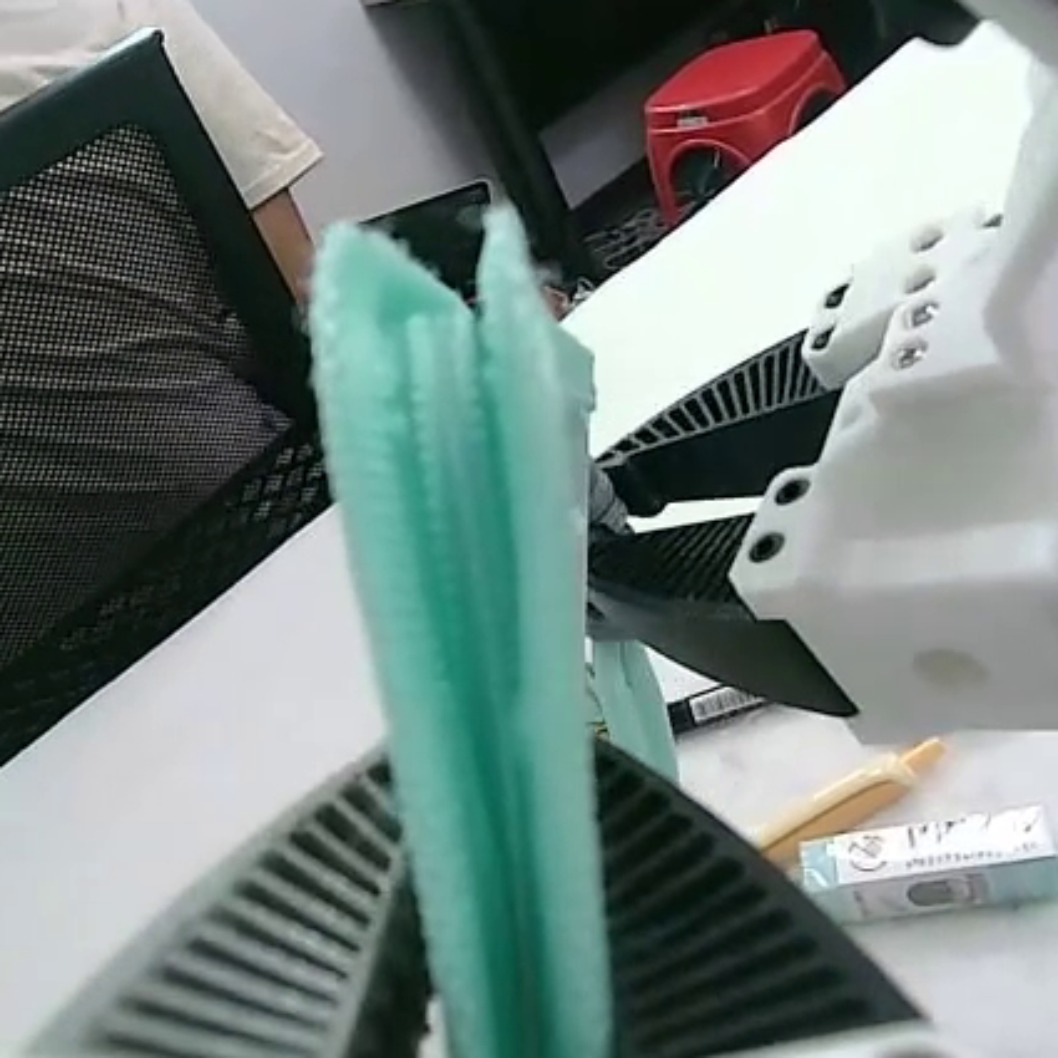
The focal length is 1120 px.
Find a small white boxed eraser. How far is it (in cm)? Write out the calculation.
Location: (929, 862)
Edge pixels: (919, 822), (932, 915)
Size in the image = sqrt((932 - 919)**2 + (915 - 822)**2) = 94 px
Actual size ~ 2.1 cm
Depth = focal length * actual size / size in the image = 1120 * 2.1 / 94 = 25.0 cm
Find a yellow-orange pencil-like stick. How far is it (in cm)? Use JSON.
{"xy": [855, 797], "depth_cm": 29.9}
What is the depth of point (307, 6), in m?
2.229
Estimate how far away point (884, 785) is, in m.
0.299
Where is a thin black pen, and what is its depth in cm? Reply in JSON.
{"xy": [718, 708], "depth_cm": 34.6}
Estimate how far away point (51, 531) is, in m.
0.752
